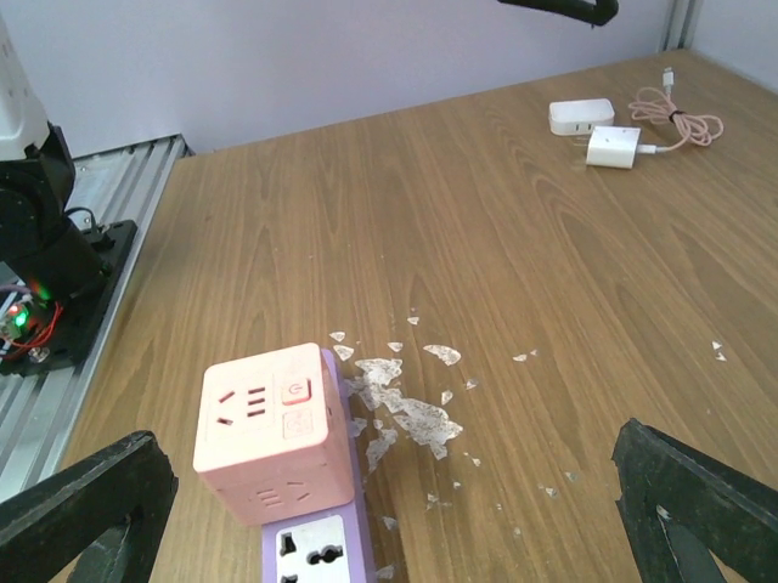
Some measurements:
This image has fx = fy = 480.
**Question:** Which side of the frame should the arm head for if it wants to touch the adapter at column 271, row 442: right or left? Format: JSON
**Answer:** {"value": "left"}

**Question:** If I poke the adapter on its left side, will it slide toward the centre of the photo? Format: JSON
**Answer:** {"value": "yes"}

